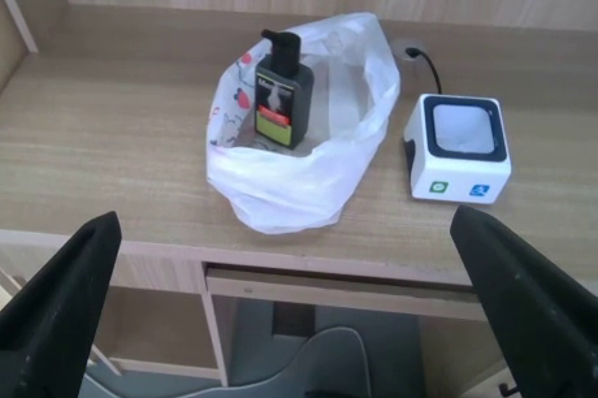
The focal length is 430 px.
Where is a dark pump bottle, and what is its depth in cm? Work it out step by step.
Pixel: (284, 76)
Edges: (276, 141), (290, 33)
Span in pixels = √((290 - 276)² + (141 - 33)²) = 109 px
Physical span ≈ 12.8 cm
Depth = focal length · physical span / span in pixels = 430 · 12.8 / 109 = 50.5 cm
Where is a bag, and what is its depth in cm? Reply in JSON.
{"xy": [286, 187], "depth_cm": 41.2}
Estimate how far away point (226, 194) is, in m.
0.446
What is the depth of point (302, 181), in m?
0.408
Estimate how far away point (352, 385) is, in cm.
106.0
